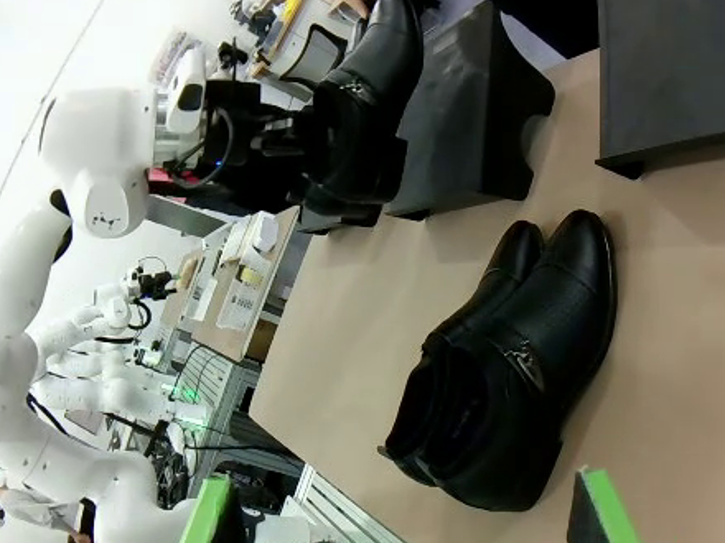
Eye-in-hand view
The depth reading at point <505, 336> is 17.7 inches.
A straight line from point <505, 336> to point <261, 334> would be 68.4 inches long.
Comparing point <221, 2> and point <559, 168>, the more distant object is point <221, 2>.
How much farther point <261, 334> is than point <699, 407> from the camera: 69.1 inches.
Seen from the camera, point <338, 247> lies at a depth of 44.0 inches.
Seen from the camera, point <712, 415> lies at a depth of 13.5 inches.
